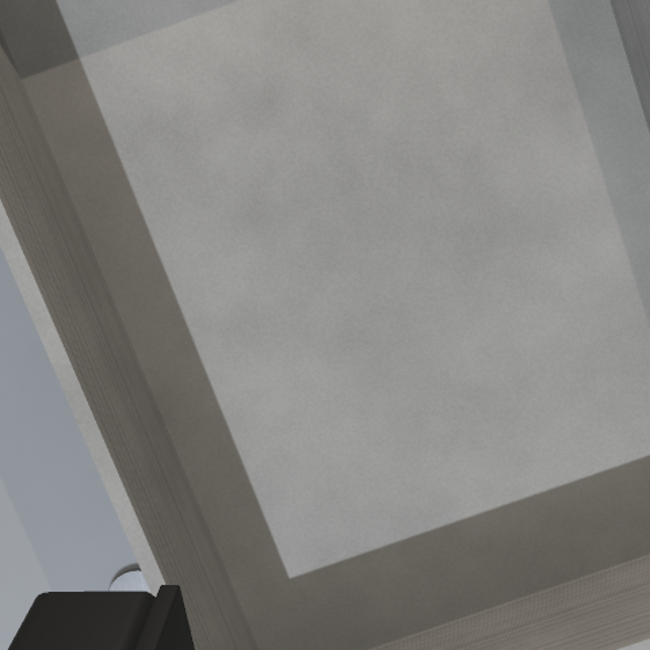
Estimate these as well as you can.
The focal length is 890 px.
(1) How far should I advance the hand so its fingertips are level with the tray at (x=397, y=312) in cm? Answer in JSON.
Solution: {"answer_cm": 15.6}
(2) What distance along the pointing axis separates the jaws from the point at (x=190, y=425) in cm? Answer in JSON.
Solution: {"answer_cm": 14.2}
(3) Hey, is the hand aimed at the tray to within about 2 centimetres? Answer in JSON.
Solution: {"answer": false}
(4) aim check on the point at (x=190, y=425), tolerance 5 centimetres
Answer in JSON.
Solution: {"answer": false}
